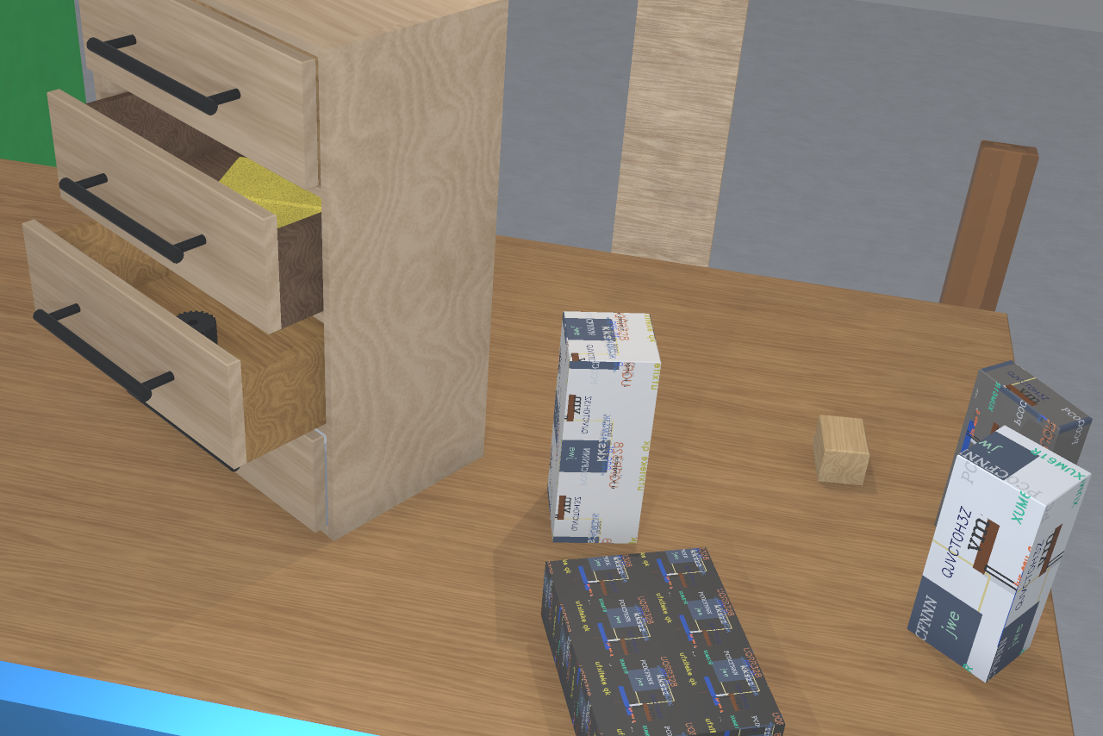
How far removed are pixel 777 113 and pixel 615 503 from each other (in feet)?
11.15

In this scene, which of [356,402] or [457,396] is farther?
[457,396]

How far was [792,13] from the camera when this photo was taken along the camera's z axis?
204.93 inches

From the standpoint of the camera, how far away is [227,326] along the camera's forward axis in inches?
49.74

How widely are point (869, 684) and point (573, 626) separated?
0.809 feet

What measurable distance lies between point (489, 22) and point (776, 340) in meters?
0.59

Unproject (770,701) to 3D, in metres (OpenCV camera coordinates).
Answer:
(0.157, 0.239, 1.014)

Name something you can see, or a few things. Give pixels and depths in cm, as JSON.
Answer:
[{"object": "box", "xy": [601, 426], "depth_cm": 116.3}]

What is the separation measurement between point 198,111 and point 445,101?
19.1 cm

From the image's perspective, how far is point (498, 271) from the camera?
5.305 ft

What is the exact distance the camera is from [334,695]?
1067 millimetres

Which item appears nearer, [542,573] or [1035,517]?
[1035,517]

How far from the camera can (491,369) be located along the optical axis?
4.753ft

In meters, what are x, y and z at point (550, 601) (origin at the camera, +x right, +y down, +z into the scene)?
(-0.001, 0.184, 1.114)

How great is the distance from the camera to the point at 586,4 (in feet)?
16.81

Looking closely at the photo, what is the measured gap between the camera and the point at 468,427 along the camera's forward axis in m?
1.29

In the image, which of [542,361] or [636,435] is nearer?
[636,435]

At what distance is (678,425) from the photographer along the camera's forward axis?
1.39 meters
